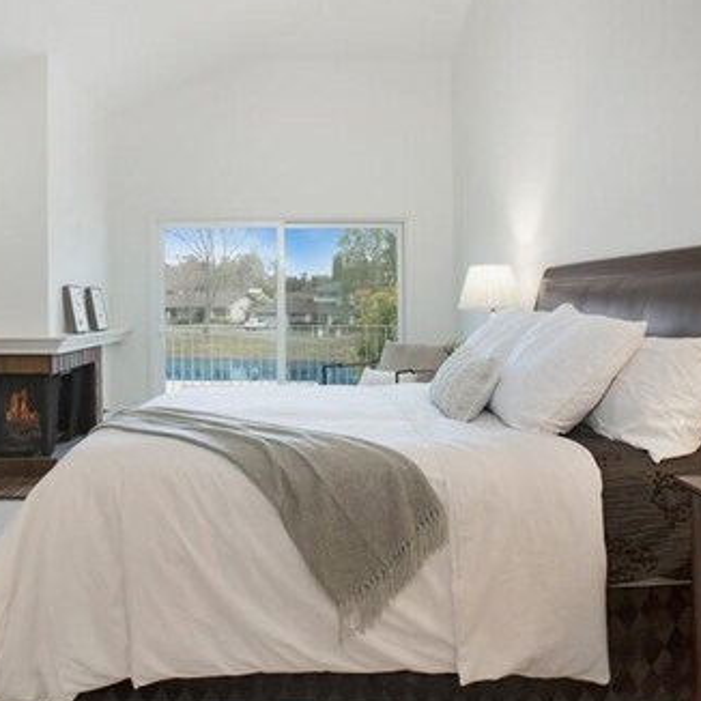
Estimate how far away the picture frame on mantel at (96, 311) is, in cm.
484.4
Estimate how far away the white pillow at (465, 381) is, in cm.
220.9
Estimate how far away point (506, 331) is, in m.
2.623
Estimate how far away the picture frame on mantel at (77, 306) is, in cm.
441.4
